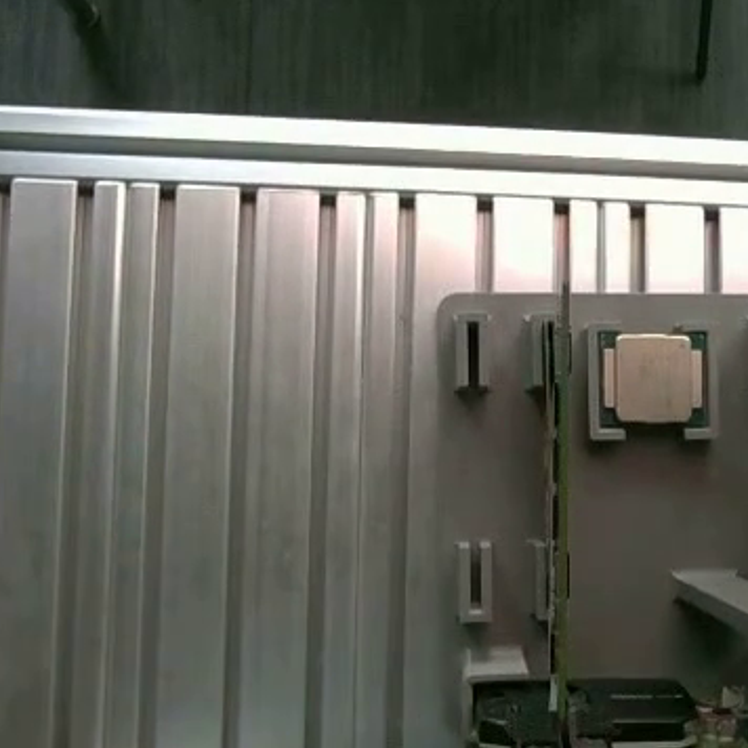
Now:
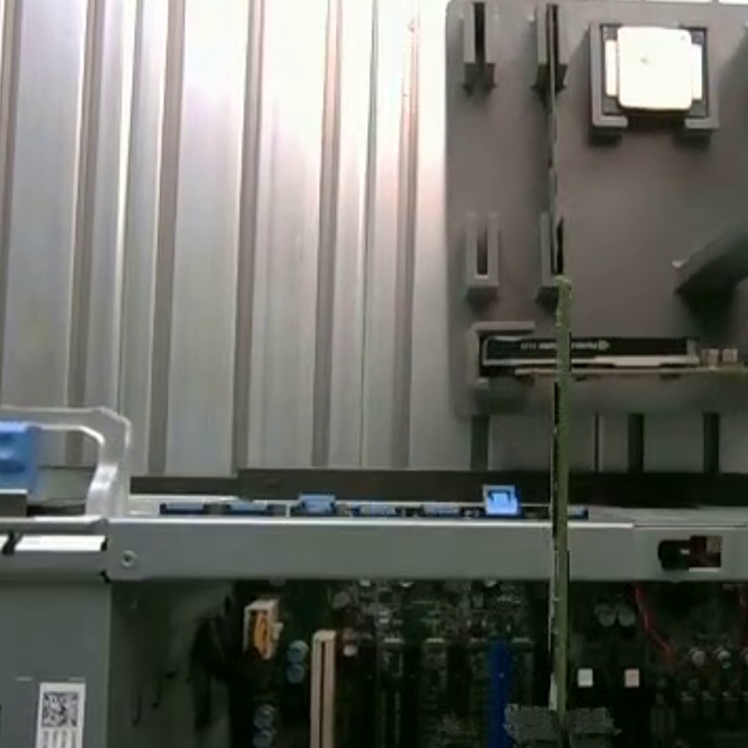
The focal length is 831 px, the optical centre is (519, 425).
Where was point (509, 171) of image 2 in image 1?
[504, 481]
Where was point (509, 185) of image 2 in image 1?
[503, 497]
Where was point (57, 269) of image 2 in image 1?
[41, 590]
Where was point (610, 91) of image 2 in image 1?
[608, 403]
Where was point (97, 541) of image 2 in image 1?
out of view
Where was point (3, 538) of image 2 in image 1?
out of view
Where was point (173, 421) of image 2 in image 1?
[160, 745]
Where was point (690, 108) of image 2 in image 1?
[689, 419]
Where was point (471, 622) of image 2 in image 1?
out of view
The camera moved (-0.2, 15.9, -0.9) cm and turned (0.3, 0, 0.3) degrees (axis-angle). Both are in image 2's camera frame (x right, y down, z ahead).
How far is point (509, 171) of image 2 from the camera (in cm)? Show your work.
In image 1: (504, 481)
Lens distortion: small
Without the rotation = (504, 481) rotated by (-0.3, 0, -0.3) degrees = (504, 485)
Disparity in y = 485 - 171 = 314 px
Pixels from centre = 485 - 425 = 60 px
Depth = (focal length * move down - pixels from centre * move ahead) / disparity = (831 * 15.9 - 60 * (-0.9)) / 314 = (13212.9 - (-54)) / 314 = 13266.9 / 314 = 42.3 cm
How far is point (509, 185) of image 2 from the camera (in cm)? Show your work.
In image 1: (503, 497)
Lens distortion: small
Without the rotation = (503, 497) rotated by (-0.3, 0, -0.3) degrees = (503, 501)
Disparity in y = 501 - 185 = 316 px
Pixels from centre = 501 - 425 = 76 px
Depth = (focal length * move down - pixels from centre * move ahead) / disparity = (831 * 15.9 - 76 * (-0.9)) / 316 = (13212.9 - (-68.4)) / 316 = 13281.3 / 316 = 42.0 cm
